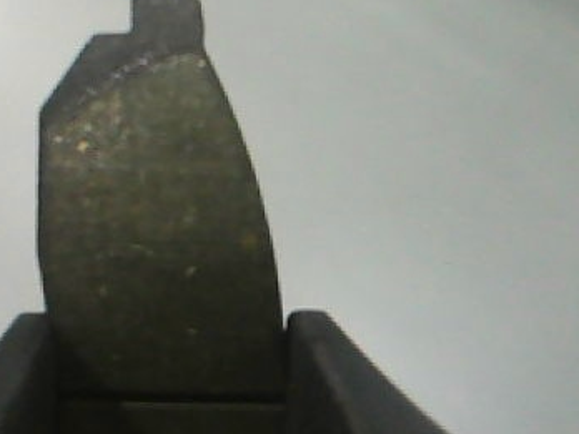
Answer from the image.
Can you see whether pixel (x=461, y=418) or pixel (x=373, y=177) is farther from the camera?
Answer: pixel (x=373, y=177)
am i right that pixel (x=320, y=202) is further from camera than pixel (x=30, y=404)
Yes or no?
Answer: yes
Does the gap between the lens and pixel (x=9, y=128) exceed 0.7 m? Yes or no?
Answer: yes
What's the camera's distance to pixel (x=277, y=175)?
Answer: roughly 1.64 m
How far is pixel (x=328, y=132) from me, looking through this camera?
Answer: roughly 1.76 m
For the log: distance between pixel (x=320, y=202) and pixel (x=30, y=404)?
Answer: roughly 1.51 m
